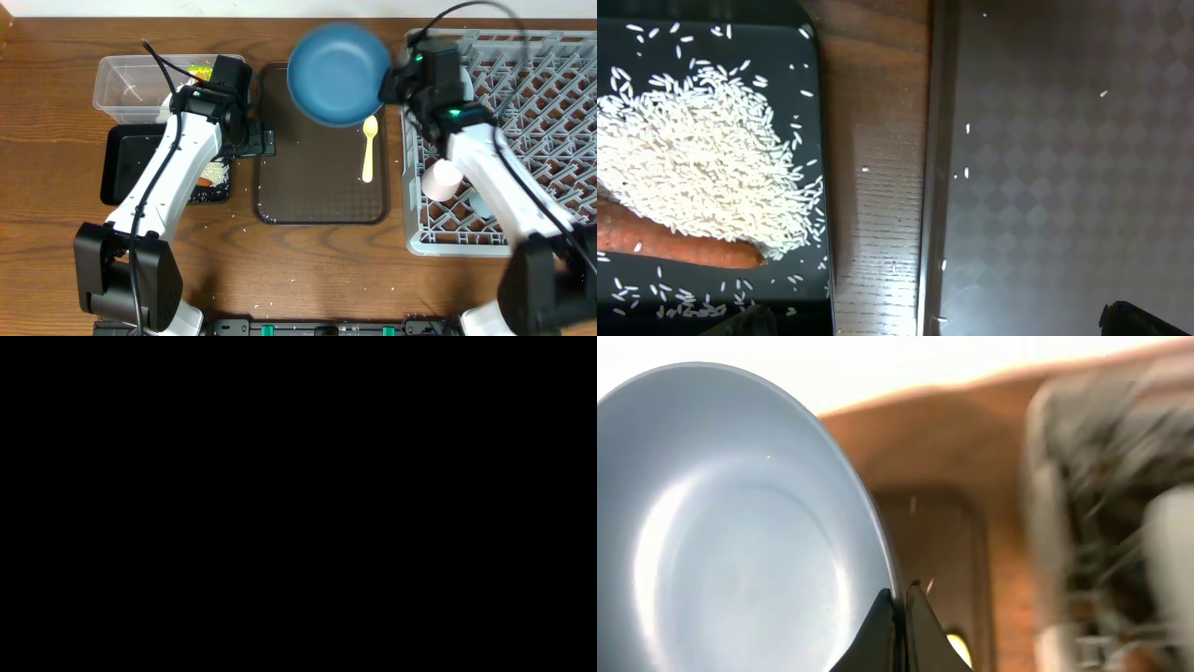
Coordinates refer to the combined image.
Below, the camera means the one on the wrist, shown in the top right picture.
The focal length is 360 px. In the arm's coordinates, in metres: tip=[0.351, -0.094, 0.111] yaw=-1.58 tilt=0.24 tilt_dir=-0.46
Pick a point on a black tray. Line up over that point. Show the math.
Black tray: pixel (705, 32)
Spot straight below the gripper: (913, 206)
Gap right in the picture ≈ -0.104 m
Gap up in the picture ≈ 0.093 m
Picture right, in the arm's axes = (cos(yaw), sin(yaw)) = (cos(-1.58), sin(-1.58)) = (-0.009, -1.000)
Picture up, in the arm's axes = (-sin(yaw), cos(yaw)) = (1.000, -0.009)
Move = gap right × picture right + gap up × picture up = -0.104 × (-0.009, -1.000) + 0.093 × (1.000, -0.009) = (0.094, 0.103) m
New position = tip + move = (0.351, -0.094) + (0.094, 0.103) = (0.445, 0.009) m
Length of the move = √(0.094² + 0.103²) = 0.139 m
Lined up to begin with (within 0.02 m)? 0.139 ≥ 0.02, so no
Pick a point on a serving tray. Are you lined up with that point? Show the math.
Serving tray: pixel (1109, 164)
Spot straight below the gripper: (913, 206)
Gap right in the picture ≈ 0.117 m
Gap up in the picture ≈ 0.026 m
Picture right, in the arm's axes = (cos(yaw), sin(yaw)) = (cos(-1.58), sin(-1.58)) = (-0.009, -1.000)
Picture up, in the arm's axes = (-sin(yaw), cos(yaw)) = (1.000, -0.009)
Move = gap right × picture right + gap up × picture up = 0.117 × (-0.009, -1.000) + 0.026 × (1.000, -0.009) = (0.025, -0.117) m
New position = tip + move = (0.351, -0.094) + (0.025, -0.117) = (0.376, -0.211) m
Length of the move = √(0.025² + (-0.117)²) = 0.120 m
Lined up (within 0.02 m)? 0.120 ≥ 0.02, so no
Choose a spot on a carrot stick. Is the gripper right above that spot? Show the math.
Carrot stick: pixel (684, 245)
Spot straight below the gripper: (913, 206)
Gap right in the picture ≈ -0.124 m
Gap up in the picture ≈ -0.015 m
Picture right, in the arm's axes = (cos(yaw), sin(yaw)) = (cos(-1.58), sin(-1.58)) = (-0.009, -1.000)
Picture up, in the arm's axes = (-sin(yaw), cos(yaw)) = (1.000, -0.009)
Move = gap right × picture right + gap up × picture up = -0.124 × (-0.009, -1.000) + (-0.015) × (1.000, -0.009) = (-0.014, 0.124) m
New position = tip + move = (0.351, -0.094) + (-0.014, 0.124) = (0.337, 0.030) m
Length of the move = √((-0.014)² + 0.124²) = 0.125 m
Lined up (within 0.02 m)? 0.125 ≥ 0.02, so no
